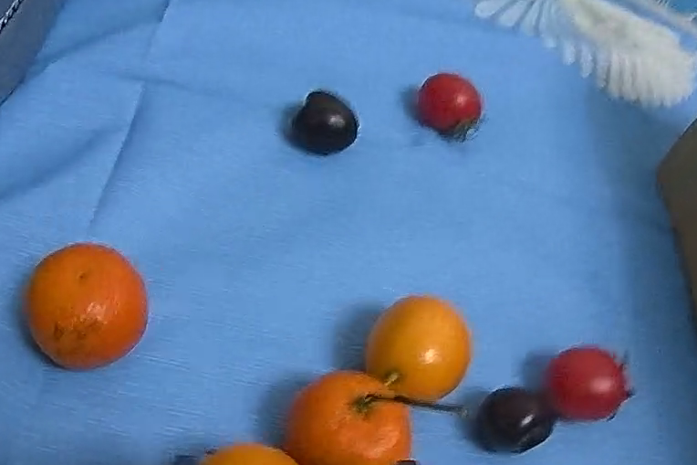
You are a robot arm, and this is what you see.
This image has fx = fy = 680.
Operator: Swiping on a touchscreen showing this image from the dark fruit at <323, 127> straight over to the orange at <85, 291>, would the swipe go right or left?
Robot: left
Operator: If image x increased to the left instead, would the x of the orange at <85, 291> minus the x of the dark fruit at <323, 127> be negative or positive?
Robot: positive
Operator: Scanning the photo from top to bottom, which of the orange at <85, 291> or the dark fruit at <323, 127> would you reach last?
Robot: the orange
